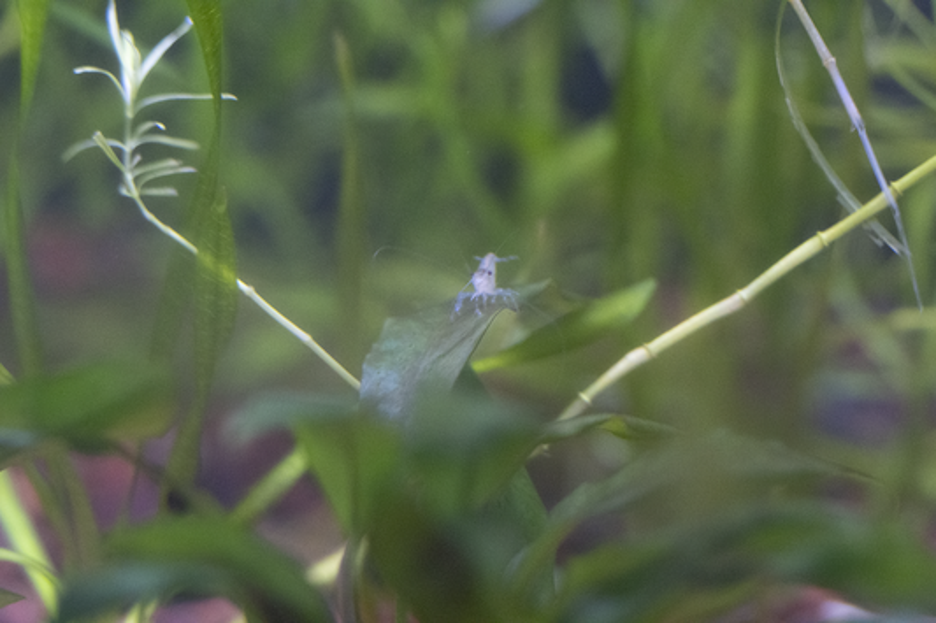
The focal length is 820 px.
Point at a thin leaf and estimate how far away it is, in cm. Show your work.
Pixel: (575, 327)
Endpoints: (478, 371), (655, 286)
Size in pixels = √((655 − 478)² + (371 − 286)²) = 196 px
Physical size ≈ 2.9 cm
Distance from the camera = focal length × physical size / size in pixels = 820 × 2.9 / 196 = 12.1 cm
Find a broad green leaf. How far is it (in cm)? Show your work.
Pixel: (206, 311)
Endpoints: (188, 483), (216, 160)
Size in pixels = √((216 − 188)² + (483 − 160)²) = 324 px
Physical size ≈ 4.5 cm
Distance from the camera = focal length × physical size / size in pixels = 820 × 4.5 / 324 = 11.4 cm
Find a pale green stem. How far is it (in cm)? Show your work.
Pixel: (195, 250)
Endpoints: (122, 158), (353, 386)
Size in pixels = √((353 − 122)² + (386 − 158)²) = 325 px
Physical size ≈ 4.9 cm
Distance from the camera = focal length × physical size / size in pixels = 820 × 4.9 / 325 = 12.4 cm
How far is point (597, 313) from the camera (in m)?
0.12
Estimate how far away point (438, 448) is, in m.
0.07
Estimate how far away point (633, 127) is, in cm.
16.8
